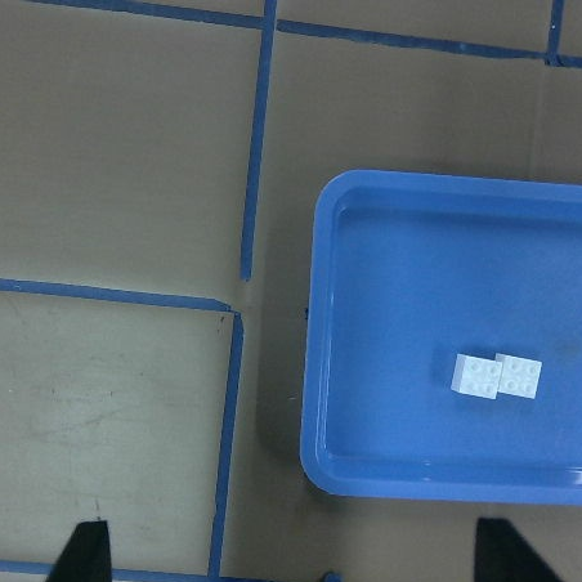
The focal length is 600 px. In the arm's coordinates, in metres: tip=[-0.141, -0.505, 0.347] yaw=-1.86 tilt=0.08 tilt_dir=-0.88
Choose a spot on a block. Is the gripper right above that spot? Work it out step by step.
Block: pixel (475, 376)
Where the gripper would land: (245, 362)
Offset right in the image ~ 0.193 m
Offset up in the image ~ -0.011 m
Image right, in the arm's axes = (cos(yaw), sin(yaw)) = (cos(-1.86), sin(-1.86)) = (-0.285, -0.958)
Image up, in the arm's axes = (-sin(yaw), cos(yaw)) = (0.958, -0.285)
Move = offset right * image right + offset up * image up = 0.193 * (-0.285, -0.958) + (-0.011) * (0.958, -0.285) = (-0.066, -0.182) m
Target = tip + move = (-0.141, -0.505) + (-0.066, -0.182) = (-0.207, -0.687) m
Distance to move = sqrt((-0.066)**2 + (-0.182)**2) = 0.194 m
Lined up (within 0.02 m)? 0.194 >= 0.02, so no
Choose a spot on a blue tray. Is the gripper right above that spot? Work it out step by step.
Blue tray: pixel (435, 267)
Where the gripper would land: (245, 362)
Offset right in the image ~ 0.166 m
Offset up in the image ~ 0.082 m
Image right, in the arm's axes = (cos(yaw), sin(yaw)) = (cos(-1.86), sin(-1.86)) = (-0.285, -0.958)
Image up, in the arm's axes = (-sin(yaw), cos(yaw)) = (0.958, -0.285)
Move = offset right * image right + offset up * image up = 0.166 * (-0.285, -0.958) + 0.082 * (0.958, -0.285) = (0.031, -0.182) m
Target = tip + move = (-0.141, -0.505) + (0.031, -0.182) = (-0.110, -0.687) m
Distance to move = sqrt(0.031**2 + (-0.182)**2) = 0.185 m
Lined up (within 0.02 m)? 0.185 >= 0.02, so no
